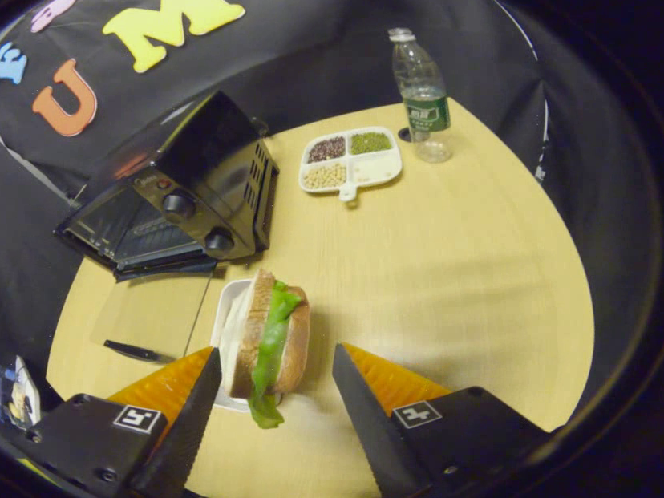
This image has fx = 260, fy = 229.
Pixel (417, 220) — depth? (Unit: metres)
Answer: 0.302 metres.
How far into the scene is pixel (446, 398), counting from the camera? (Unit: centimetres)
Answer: Its depth is about 7.8 centimetres.
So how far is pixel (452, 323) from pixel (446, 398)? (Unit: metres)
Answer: Roughly 0.162 metres.
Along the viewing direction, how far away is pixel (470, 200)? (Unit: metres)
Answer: Its depth is about 0.292 metres.
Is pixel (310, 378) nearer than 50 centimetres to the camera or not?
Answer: Yes.
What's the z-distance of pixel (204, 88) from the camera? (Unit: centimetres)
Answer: 47.7 centimetres.
